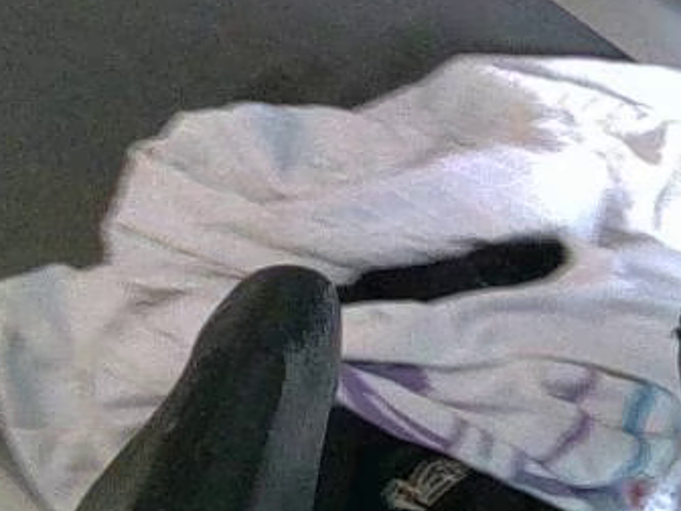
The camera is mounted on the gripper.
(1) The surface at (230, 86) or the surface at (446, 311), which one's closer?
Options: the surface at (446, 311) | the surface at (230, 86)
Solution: the surface at (446, 311)
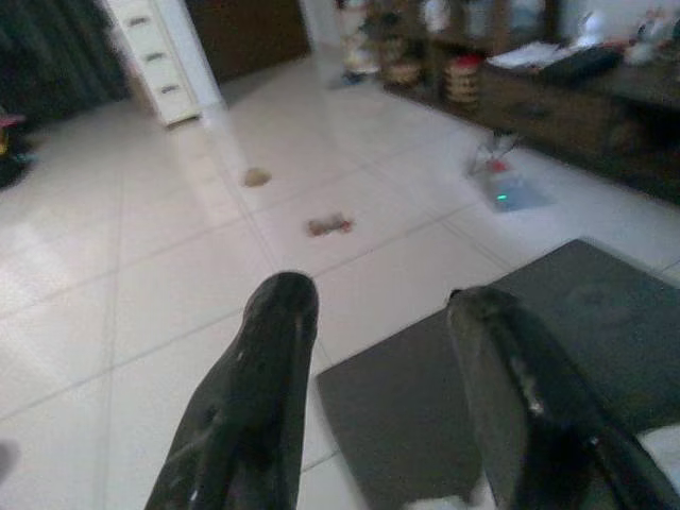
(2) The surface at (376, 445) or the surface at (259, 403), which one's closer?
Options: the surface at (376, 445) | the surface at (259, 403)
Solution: the surface at (259, 403)
